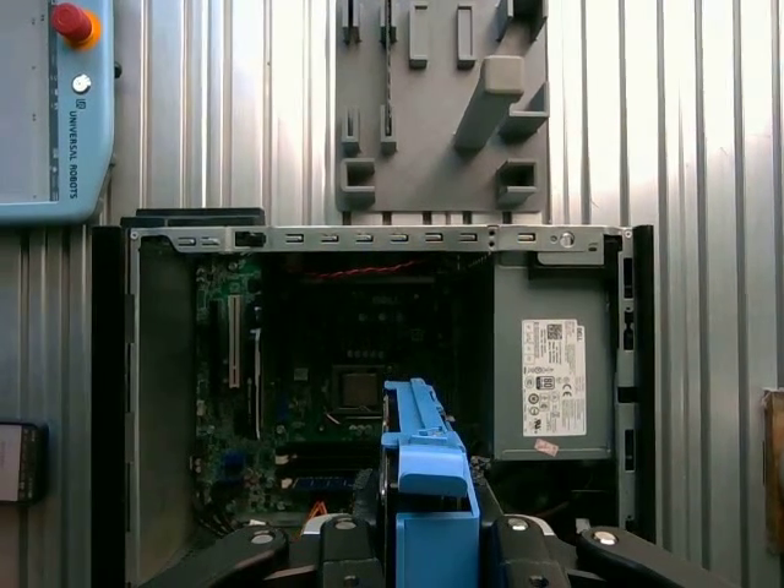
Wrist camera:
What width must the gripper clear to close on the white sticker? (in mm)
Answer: Around 43mm across.
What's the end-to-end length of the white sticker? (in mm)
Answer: around 77mm
